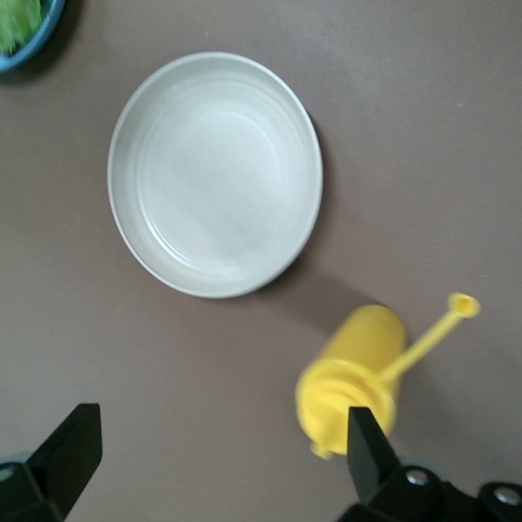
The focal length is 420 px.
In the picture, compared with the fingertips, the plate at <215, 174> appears higher.
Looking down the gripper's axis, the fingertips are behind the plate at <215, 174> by 213 mm.
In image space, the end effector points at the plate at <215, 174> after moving up.
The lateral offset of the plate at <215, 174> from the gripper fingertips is 22 mm left.
